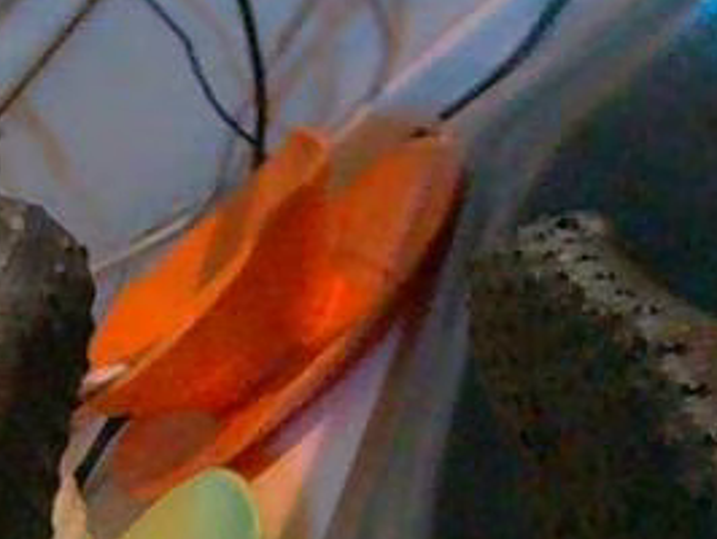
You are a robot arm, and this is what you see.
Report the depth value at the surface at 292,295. Its depth is about 0.484 metres.
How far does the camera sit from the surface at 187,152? I'd estimate 0.657 metres.
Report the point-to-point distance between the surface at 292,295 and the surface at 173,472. My estimate is 0.096 metres.
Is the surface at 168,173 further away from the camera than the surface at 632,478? Yes
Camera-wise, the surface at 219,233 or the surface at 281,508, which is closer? The surface at 281,508.
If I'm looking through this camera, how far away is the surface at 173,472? Somewhere near 0.484 metres.
